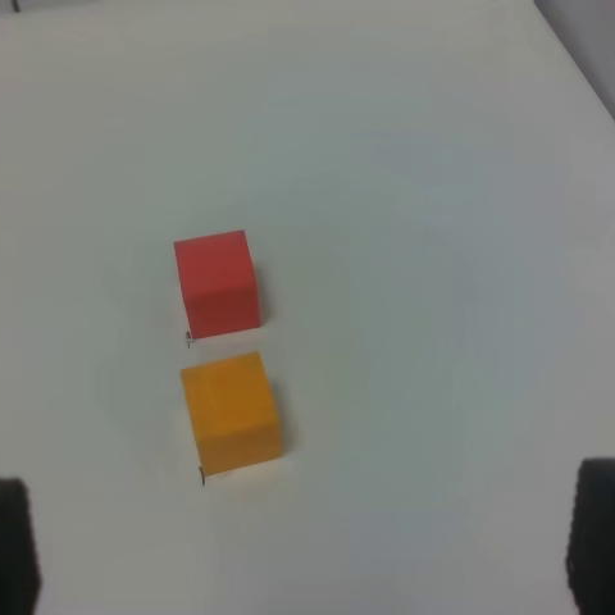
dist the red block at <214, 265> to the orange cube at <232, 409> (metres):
0.09
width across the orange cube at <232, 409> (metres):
0.04
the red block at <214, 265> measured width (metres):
0.04
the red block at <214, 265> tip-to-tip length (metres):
0.06
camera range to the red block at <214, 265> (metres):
0.42
